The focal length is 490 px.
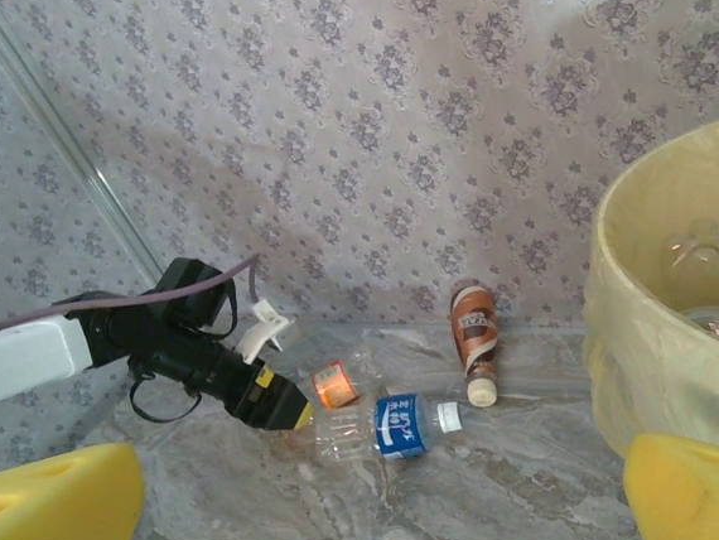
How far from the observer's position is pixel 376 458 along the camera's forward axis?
557 mm

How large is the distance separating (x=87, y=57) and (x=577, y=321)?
0.792 m

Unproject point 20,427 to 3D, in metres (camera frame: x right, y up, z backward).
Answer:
(-0.532, -0.247, -0.783)

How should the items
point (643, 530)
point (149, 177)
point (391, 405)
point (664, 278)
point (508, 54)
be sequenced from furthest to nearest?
point (149, 177)
point (391, 405)
point (508, 54)
point (664, 278)
point (643, 530)

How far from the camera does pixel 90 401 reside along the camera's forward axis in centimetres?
87.3

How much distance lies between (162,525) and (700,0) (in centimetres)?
76.4

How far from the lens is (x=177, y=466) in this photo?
66.4 centimetres

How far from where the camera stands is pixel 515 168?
55.1 cm

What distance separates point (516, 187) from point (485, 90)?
0.116 metres

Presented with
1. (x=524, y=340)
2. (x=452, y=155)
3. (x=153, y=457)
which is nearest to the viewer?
(x=452, y=155)

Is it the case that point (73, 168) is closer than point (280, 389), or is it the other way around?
point (280, 389)

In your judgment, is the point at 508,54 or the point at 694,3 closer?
the point at 694,3

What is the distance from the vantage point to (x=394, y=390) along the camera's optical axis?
63.9 cm

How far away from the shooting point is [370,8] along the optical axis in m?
0.520

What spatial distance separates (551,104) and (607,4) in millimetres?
98

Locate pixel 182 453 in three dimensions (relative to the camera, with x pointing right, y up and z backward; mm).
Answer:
(-244, -253, -682)

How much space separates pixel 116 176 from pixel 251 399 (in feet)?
1.802

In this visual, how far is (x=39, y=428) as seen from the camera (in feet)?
2.641

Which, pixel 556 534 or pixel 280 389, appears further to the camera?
pixel 280 389

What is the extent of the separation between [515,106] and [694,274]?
0.915 ft

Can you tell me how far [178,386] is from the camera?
82.4 centimetres

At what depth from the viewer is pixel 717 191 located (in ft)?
1.026

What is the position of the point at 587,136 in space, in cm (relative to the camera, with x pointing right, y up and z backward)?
(23.4, 13.7, -49.7)
